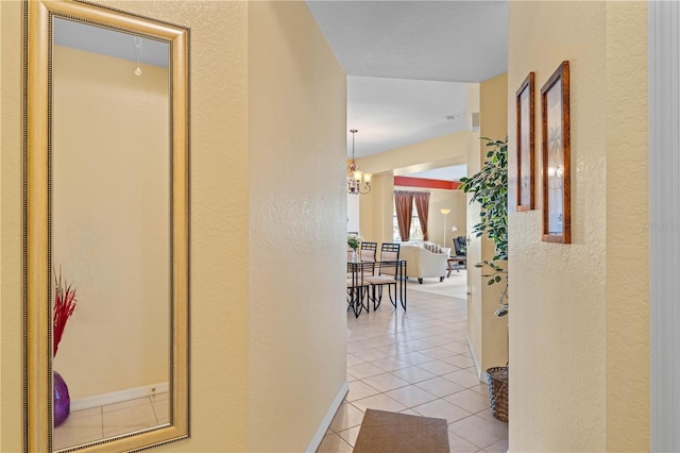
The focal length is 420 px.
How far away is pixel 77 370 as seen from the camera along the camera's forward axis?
1.36 m

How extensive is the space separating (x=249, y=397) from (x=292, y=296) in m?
0.56

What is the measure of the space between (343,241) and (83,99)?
2.03 metres

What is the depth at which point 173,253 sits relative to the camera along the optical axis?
1445mm

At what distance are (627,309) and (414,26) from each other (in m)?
2.16

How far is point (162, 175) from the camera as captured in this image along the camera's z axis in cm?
144

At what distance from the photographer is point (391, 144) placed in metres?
8.11

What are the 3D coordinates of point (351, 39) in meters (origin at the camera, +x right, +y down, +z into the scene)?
(0.07, -1.24, 2.76)

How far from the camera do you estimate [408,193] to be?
1352 cm

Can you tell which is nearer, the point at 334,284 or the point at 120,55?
the point at 120,55

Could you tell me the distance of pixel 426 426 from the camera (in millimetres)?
2664

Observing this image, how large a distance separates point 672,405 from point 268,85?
5.25 feet

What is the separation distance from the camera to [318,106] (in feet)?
7.97

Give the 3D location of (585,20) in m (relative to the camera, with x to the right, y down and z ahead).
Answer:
(0.65, -0.55, 1.10)

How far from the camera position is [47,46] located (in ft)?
4.09

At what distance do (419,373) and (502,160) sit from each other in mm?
2011

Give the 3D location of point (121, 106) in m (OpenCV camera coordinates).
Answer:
(-0.75, -0.41, 1.42)

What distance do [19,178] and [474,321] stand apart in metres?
3.72

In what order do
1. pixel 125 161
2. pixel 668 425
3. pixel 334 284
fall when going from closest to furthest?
1. pixel 668 425
2. pixel 125 161
3. pixel 334 284

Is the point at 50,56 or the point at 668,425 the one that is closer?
the point at 668,425

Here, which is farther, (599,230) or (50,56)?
(50,56)

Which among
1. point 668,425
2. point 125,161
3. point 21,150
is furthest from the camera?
point 125,161

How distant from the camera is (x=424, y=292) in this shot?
7.86 m
